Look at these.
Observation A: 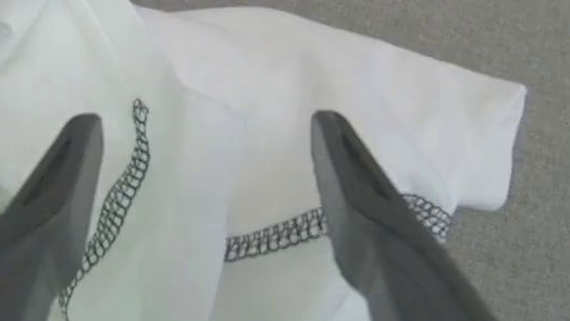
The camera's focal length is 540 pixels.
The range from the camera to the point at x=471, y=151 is 195 millimeters.
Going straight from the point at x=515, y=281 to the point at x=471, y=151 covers 59 millimeters.
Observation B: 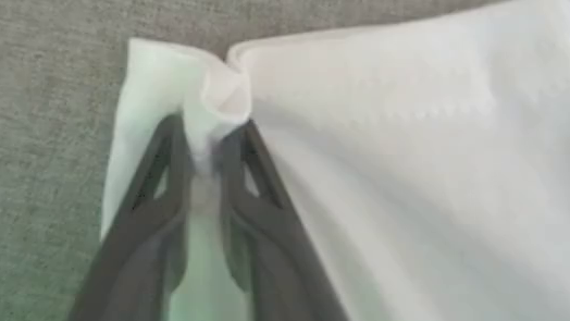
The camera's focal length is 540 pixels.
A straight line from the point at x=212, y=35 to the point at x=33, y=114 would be 43 millimeters long.
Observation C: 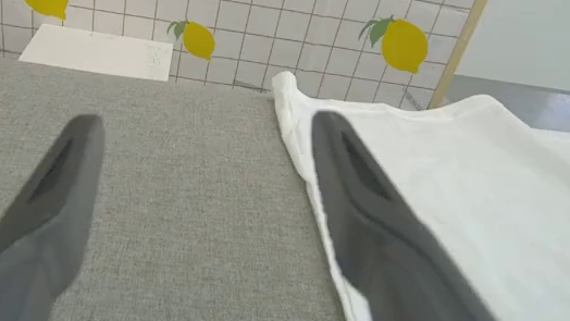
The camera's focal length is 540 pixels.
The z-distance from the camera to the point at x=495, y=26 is 1106 millimeters.
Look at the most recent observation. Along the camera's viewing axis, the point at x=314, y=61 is 910 millimeters out.
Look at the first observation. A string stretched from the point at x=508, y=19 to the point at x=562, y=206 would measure 94 millimeters.
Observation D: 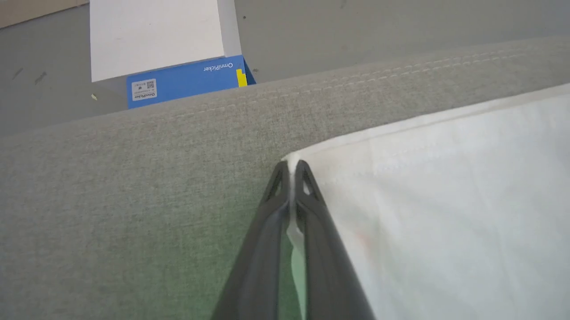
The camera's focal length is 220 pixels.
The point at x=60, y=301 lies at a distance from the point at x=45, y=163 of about 77 millimeters.
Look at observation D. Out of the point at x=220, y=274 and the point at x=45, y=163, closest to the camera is the point at x=220, y=274.
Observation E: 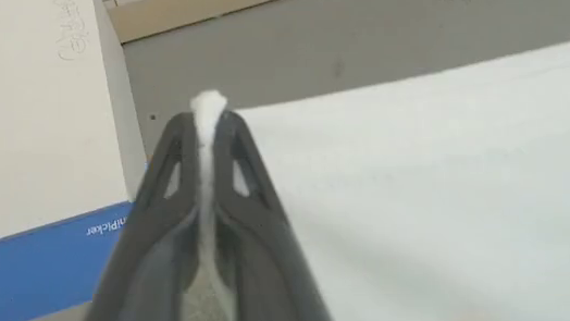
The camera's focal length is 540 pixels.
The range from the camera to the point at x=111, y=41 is 557 millimeters.
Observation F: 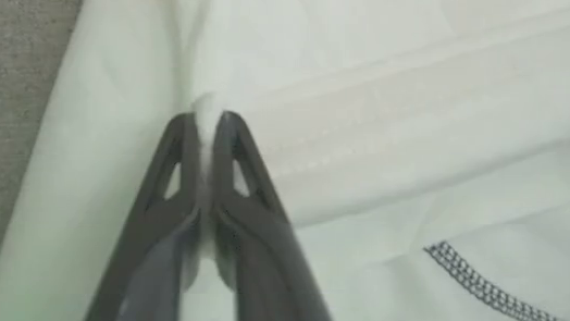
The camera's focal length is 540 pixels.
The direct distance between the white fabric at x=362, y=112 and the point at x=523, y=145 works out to 58 millimeters.
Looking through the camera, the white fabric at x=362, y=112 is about 167 millimeters away.
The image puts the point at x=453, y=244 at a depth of 184 millimeters.
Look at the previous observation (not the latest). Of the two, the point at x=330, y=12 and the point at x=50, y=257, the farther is the point at x=330, y=12.
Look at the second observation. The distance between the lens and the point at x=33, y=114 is 109 millimeters.
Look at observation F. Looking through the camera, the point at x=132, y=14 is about 141 millimeters away.
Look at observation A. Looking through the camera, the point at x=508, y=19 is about 274 millimeters away.
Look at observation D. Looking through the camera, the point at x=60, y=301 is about 102 millimeters away.
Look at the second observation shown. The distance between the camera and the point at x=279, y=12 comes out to 117 millimeters.
